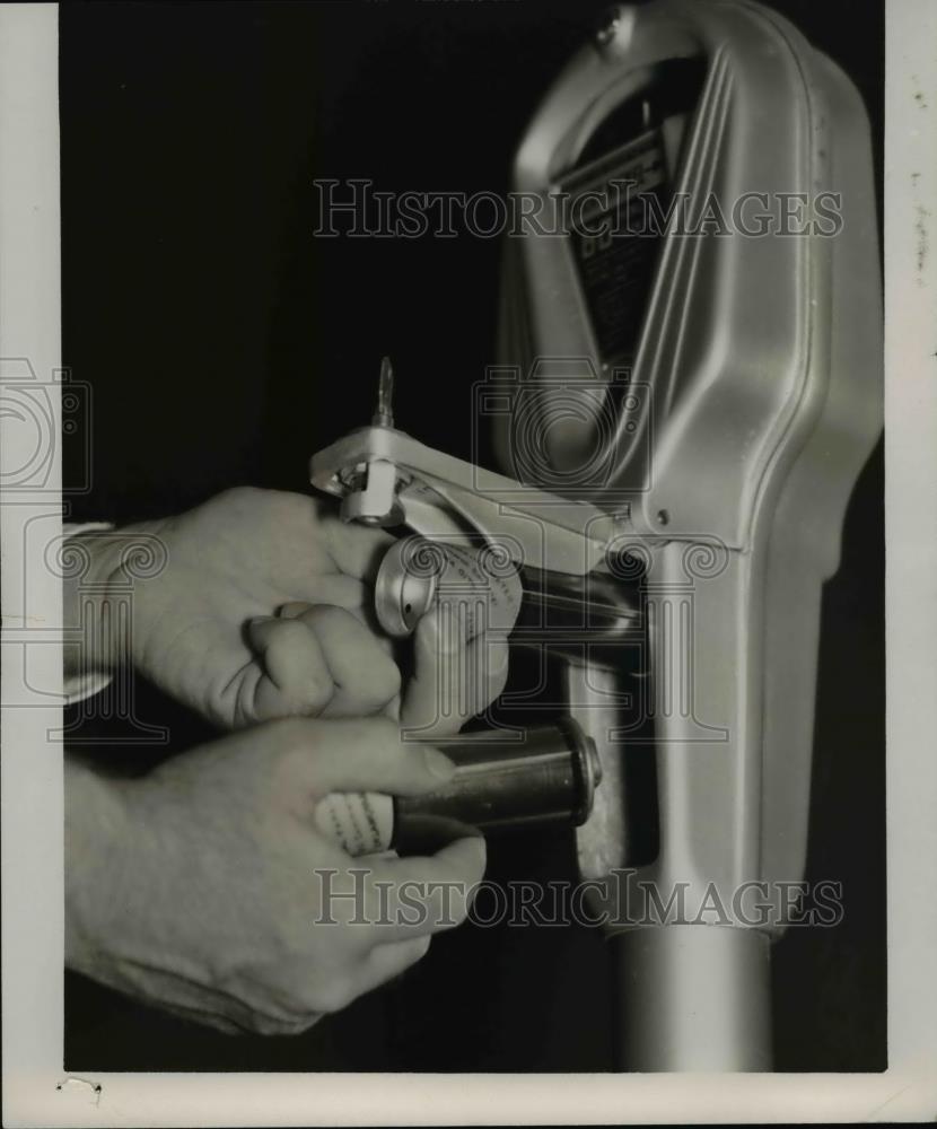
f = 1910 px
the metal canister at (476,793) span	11 cm
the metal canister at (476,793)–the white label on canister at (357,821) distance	5 cm
